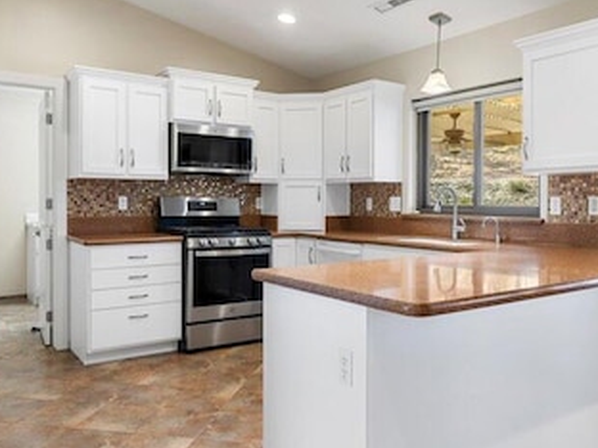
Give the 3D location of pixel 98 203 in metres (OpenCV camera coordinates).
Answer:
(-1.65, -0.17, 4.59)

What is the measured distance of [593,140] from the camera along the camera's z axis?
2.98m

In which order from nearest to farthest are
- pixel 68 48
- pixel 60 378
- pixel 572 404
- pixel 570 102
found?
1. pixel 572 404
2. pixel 570 102
3. pixel 60 378
4. pixel 68 48

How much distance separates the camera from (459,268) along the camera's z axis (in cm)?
226

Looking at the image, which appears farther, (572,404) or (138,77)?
(138,77)

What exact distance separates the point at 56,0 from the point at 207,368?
3091mm

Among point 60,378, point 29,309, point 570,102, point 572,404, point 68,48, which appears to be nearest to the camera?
point 572,404

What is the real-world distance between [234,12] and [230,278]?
7.13ft

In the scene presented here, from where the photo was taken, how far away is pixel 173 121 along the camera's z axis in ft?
14.8

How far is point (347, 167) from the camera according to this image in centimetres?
485

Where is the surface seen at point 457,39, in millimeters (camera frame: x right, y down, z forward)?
(1211, -1414, 4192)

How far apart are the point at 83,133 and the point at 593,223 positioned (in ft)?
11.7

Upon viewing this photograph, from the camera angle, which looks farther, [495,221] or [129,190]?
[129,190]

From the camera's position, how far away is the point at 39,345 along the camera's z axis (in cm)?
461

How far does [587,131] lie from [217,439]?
255 cm

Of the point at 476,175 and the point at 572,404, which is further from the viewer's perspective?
the point at 476,175

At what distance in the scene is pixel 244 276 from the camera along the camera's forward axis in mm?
4546

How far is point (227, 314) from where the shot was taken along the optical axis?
176 inches

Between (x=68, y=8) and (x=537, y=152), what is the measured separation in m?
3.70

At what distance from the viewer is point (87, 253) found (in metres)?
4.01

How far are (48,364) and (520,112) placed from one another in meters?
3.91

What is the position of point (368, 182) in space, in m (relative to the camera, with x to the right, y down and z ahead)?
(0.64, -0.38, 5.02)

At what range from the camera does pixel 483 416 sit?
79.0 inches
